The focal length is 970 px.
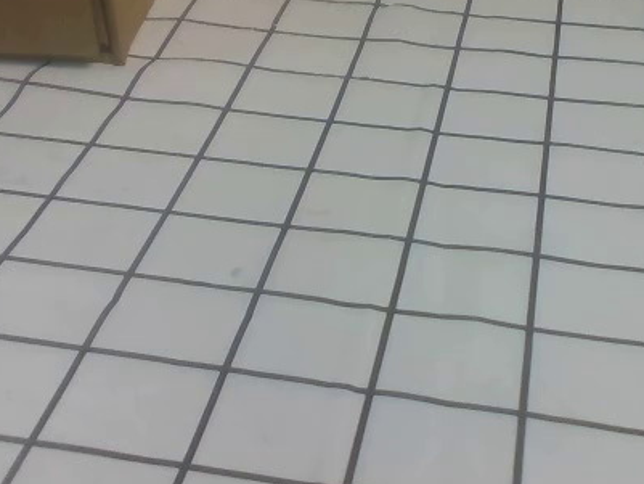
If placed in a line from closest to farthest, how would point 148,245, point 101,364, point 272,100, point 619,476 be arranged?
point 619,476, point 101,364, point 148,245, point 272,100

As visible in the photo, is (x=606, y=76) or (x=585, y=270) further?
(x=606, y=76)

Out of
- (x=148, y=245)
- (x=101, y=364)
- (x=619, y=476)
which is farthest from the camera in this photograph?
(x=148, y=245)

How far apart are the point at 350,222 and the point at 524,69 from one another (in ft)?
0.460

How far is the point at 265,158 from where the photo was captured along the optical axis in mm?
399

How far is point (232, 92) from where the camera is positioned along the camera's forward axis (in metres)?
0.442

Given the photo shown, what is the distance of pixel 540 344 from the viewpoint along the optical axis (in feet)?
1.025

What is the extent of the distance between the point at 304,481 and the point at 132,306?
96mm

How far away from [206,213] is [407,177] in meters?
0.081

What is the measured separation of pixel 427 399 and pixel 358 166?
0.127 metres

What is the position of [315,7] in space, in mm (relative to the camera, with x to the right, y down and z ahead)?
(-3, -121, 506)

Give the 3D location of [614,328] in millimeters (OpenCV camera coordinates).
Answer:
(97, 29, 318)

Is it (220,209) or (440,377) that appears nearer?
(440,377)

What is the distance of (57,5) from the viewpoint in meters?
0.444

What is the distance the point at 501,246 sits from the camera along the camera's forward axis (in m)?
0.352

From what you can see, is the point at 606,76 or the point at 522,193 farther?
the point at 606,76

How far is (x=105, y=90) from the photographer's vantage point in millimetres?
445

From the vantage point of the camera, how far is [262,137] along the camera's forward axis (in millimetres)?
413

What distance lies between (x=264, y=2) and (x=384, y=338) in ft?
0.839

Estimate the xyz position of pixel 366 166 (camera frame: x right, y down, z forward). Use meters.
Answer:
(0.018, -0.031, 0.393)

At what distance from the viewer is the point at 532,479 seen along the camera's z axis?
0.890ft

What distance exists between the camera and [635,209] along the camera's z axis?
0.366 metres

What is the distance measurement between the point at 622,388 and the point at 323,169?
0.152 metres
